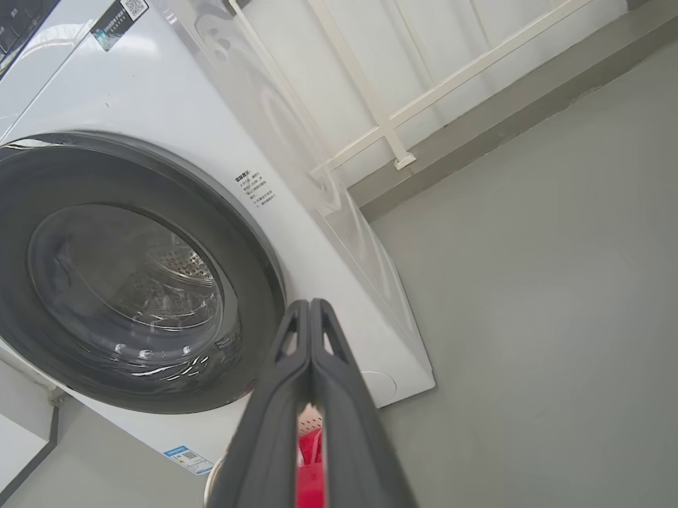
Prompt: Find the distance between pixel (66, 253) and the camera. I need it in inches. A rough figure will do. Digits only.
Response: 19

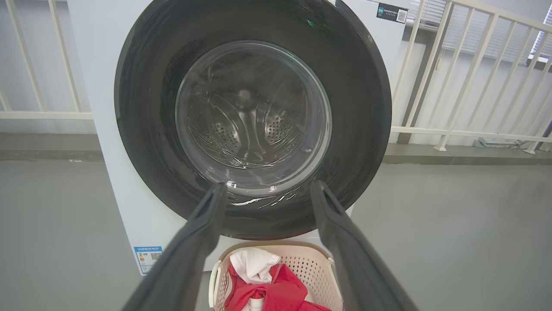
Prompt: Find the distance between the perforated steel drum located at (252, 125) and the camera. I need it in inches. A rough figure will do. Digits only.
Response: 19

